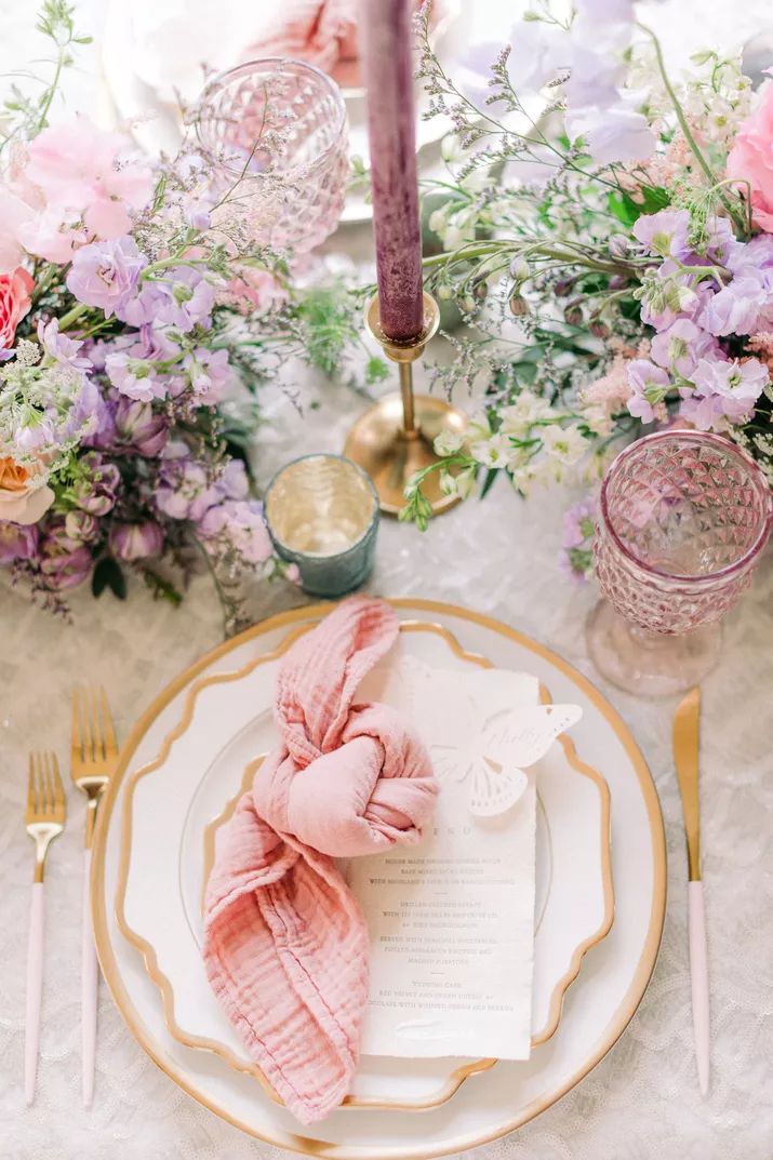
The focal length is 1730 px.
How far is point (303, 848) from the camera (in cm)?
89.7
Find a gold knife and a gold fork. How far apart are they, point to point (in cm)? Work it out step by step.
Gold knife: pixel (694, 871), depth ≈ 93.1 cm
Gold fork: pixel (92, 782), depth ≈ 97.0 cm
Gap across the image ≈ 33.3 cm
Depth gap = 97.0 − 93.1 = 3.9 cm
Straight-line distance = √(gap across the image² + depth gap²) = √(33.3² + 3.9²) = 33.5 cm
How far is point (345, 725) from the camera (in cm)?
92.0
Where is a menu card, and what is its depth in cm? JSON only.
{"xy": [456, 874], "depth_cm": 91.7}
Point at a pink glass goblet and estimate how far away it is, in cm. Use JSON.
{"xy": [674, 556], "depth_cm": 97.4}
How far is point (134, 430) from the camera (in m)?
0.948
